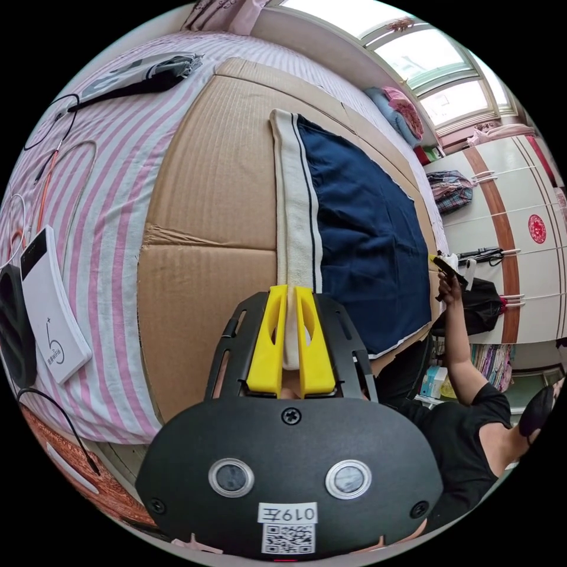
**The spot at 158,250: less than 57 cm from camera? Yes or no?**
yes

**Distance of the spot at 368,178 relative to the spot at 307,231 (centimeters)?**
60.7 cm

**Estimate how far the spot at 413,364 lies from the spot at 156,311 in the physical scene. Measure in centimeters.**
182.0 cm

